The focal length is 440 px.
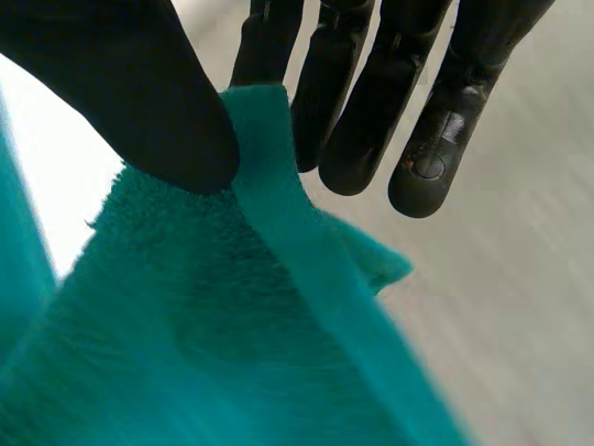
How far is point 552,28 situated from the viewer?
560 mm

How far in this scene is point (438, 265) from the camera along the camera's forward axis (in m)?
0.587

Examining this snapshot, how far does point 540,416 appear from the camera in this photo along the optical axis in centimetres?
51.9

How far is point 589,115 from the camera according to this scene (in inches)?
20.96

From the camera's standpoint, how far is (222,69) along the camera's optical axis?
793 millimetres

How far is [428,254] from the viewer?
0.594 m

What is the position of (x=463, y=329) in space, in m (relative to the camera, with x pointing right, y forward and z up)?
(0.213, 0.565, -0.136)

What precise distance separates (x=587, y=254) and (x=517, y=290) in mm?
87

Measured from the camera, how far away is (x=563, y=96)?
546 mm

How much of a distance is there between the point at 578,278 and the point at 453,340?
0.535 ft

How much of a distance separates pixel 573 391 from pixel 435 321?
165mm

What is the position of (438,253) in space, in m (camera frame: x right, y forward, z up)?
(0.189, 0.589, -0.041)

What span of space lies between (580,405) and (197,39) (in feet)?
2.737

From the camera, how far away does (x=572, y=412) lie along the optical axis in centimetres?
50.6

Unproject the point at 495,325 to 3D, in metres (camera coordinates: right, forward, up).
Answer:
(0.247, 0.550, -0.127)

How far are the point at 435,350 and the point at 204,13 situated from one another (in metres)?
0.729

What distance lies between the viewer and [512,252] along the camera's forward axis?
551 millimetres

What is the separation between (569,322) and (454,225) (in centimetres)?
17.0
